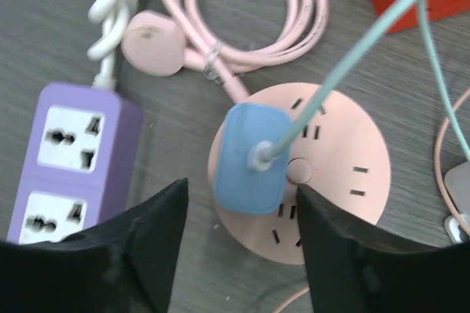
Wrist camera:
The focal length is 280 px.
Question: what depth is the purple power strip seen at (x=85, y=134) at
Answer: around 6.3 in

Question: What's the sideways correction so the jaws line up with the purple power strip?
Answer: 3.5 in to the left

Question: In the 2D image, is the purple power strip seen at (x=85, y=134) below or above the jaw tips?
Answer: above

